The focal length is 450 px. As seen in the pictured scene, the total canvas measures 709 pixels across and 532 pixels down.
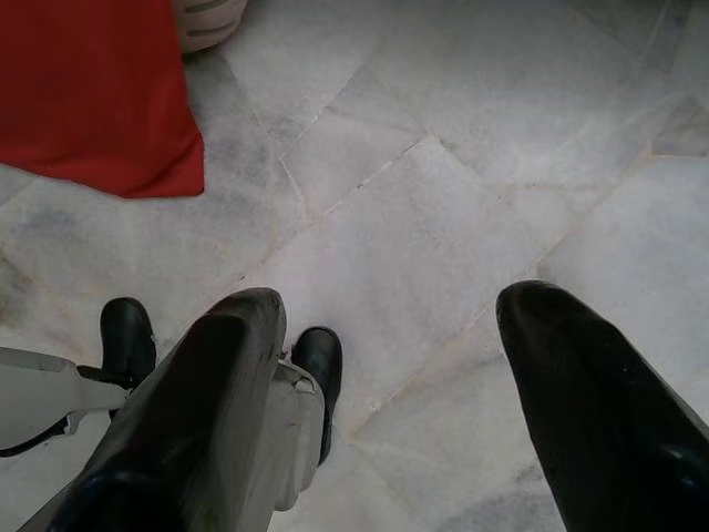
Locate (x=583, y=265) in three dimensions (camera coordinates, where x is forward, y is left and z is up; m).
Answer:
(0.635, -0.327, -0.002)

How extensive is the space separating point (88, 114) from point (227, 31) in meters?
0.22

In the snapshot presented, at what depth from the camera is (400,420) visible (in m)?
0.64

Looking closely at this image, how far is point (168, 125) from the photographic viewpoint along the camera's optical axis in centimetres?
57.6

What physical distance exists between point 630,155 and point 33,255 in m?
0.89

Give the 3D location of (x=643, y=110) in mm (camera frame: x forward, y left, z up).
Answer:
(642, -418, 223)

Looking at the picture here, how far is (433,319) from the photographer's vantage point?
2.097 feet

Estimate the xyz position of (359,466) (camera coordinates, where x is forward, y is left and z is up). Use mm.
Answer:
(638, -7, -290)

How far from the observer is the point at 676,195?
63.5 cm

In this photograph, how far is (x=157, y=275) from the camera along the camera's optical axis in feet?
2.15

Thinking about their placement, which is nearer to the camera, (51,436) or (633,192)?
(51,436)

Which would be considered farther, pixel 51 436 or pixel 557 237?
pixel 557 237

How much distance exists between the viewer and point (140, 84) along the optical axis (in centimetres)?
50.9

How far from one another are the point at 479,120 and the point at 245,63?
356mm

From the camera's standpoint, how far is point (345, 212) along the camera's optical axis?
64.9 cm

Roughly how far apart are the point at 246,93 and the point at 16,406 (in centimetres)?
48.4

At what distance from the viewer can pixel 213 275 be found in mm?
652

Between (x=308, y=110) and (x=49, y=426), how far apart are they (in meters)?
0.50

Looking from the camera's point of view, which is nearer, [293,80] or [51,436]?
[51,436]

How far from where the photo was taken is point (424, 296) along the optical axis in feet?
2.10

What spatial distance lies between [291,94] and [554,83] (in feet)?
1.26
